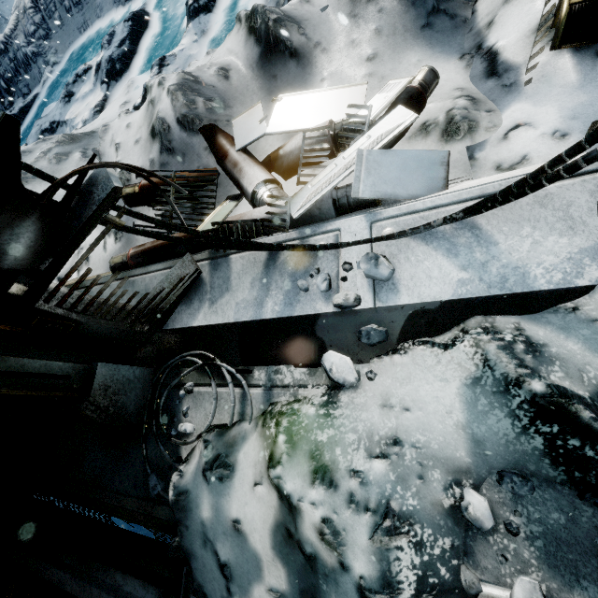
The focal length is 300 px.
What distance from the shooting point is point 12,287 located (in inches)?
65.7

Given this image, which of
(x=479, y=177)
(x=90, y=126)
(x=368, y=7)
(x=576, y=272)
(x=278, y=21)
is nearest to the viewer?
(x=576, y=272)

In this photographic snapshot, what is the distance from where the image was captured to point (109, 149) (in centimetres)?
382

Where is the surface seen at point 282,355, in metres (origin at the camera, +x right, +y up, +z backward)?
(-0.10, -0.34, -1.78)

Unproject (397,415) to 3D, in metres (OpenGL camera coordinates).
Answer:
(0.44, -0.52, -1.34)

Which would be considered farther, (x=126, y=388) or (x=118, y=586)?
(x=118, y=586)

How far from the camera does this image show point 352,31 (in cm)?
291

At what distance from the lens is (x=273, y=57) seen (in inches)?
127

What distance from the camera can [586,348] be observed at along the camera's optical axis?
3.70 feet

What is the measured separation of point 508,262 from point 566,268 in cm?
21

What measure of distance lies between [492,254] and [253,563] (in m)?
1.87

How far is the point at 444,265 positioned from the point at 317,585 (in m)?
1.52

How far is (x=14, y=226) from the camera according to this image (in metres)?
1.39

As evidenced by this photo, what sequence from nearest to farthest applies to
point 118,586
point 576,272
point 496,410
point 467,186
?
point 496,410 < point 576,272 < point 467,186 < point 118,586

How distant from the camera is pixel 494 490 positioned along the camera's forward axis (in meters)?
1.18

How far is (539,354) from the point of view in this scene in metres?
1.14

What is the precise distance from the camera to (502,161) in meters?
1.78

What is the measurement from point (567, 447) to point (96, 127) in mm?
8564

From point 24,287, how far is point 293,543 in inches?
72.8

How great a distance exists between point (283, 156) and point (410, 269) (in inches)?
57.0

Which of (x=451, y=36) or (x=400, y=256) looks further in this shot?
(x=451, y=36)

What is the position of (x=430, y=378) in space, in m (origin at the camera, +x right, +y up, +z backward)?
(0.58, -0.35, -1.32)
